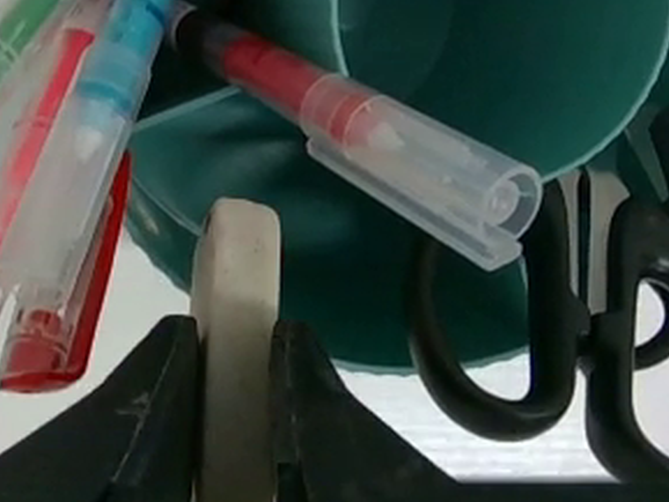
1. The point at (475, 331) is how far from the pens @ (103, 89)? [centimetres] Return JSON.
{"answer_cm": 9.8}
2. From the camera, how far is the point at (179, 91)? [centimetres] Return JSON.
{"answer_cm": 16.6}
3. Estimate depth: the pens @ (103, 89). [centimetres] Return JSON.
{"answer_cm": 13.4}
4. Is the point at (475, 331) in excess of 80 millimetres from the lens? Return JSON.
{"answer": true}
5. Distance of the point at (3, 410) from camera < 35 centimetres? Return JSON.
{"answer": true}
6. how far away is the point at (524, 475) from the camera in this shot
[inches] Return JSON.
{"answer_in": 12.5}
